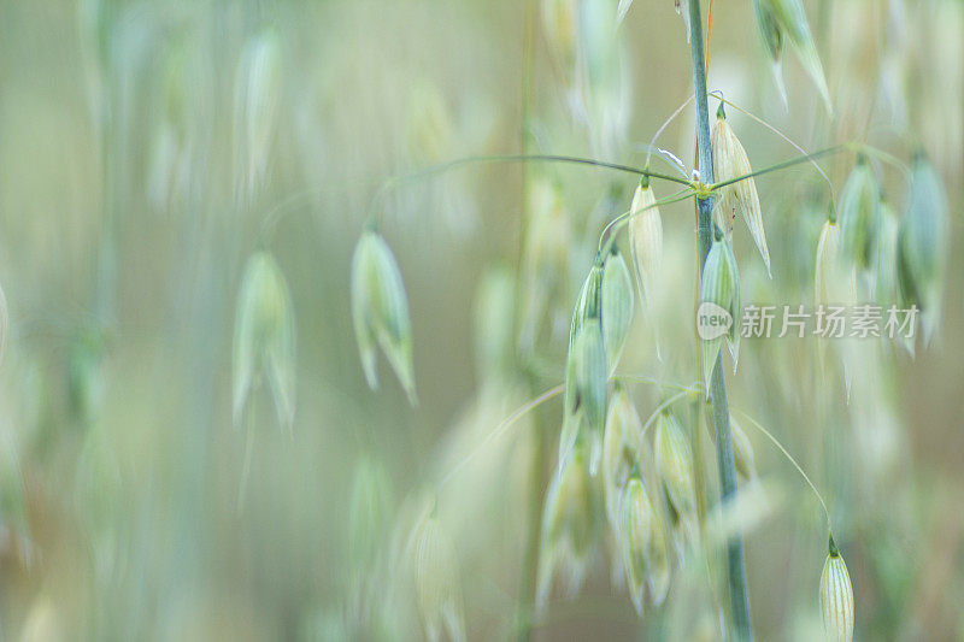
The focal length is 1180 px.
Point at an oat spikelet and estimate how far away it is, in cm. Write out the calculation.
Pixel: (264, 339)
Edge pixels: (262, 252), (284, 426)
Size in the image = sqrt((284 - 262)^2 + (426 - 252)^2) = 175 px
True size: about 2.3 cm
Distance from the camera = focal length * true size / size in the image = 1180 * 2.3 / 175 = 15.5 cm
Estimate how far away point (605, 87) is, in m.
0.132
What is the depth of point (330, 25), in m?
0.176
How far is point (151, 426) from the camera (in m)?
0.190
